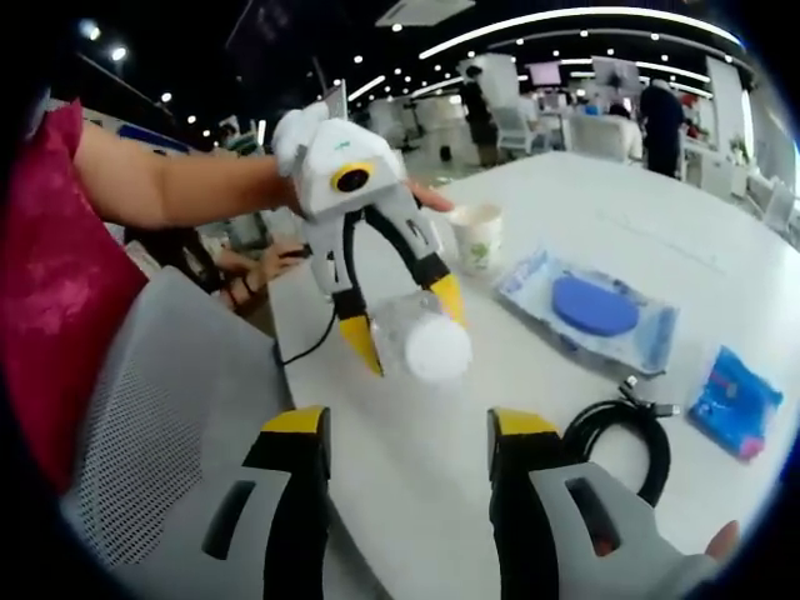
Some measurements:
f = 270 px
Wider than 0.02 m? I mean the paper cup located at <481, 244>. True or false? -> True
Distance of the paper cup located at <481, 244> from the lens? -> 0.309 m
